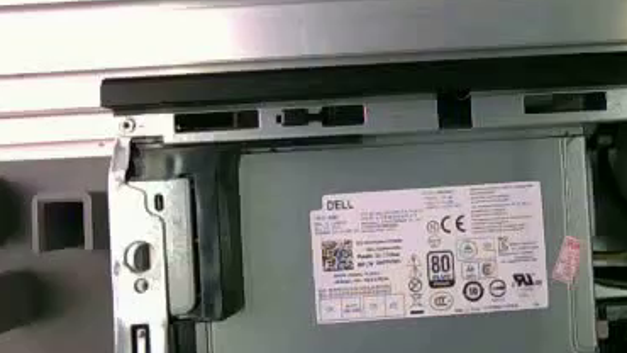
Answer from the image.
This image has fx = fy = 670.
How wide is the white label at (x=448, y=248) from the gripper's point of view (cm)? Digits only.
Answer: 4.2
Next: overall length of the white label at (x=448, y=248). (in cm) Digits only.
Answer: 7.6
